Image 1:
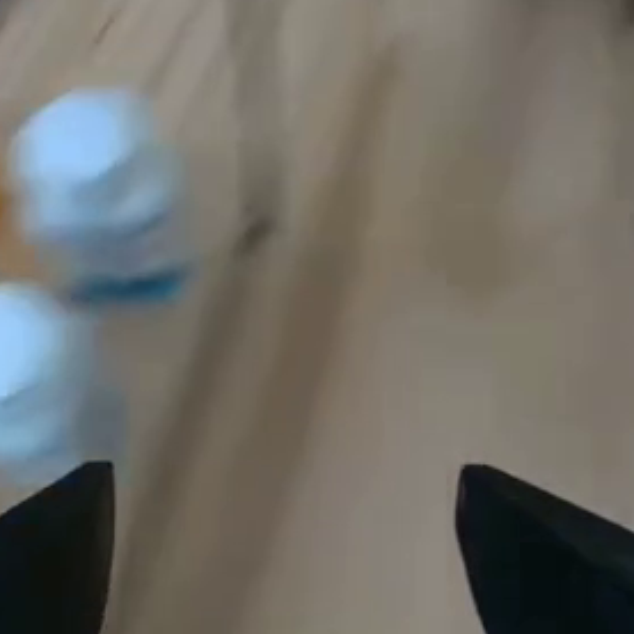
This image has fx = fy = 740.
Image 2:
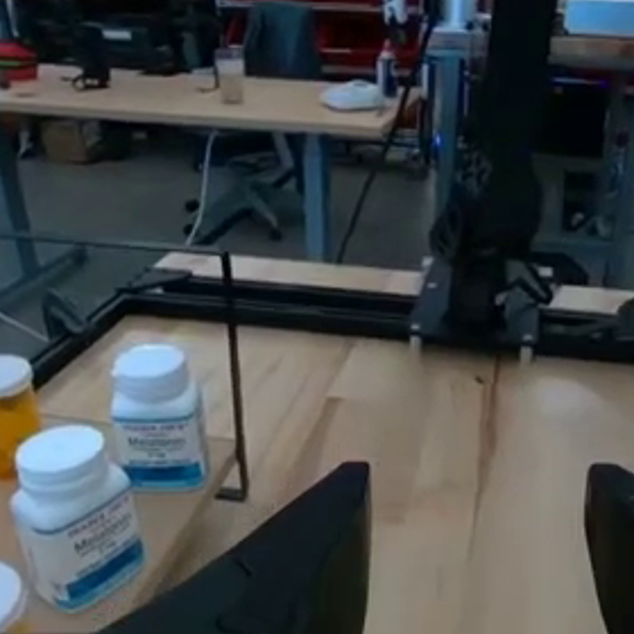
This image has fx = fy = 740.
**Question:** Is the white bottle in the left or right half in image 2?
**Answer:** Left.

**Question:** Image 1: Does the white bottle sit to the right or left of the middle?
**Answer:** Left.

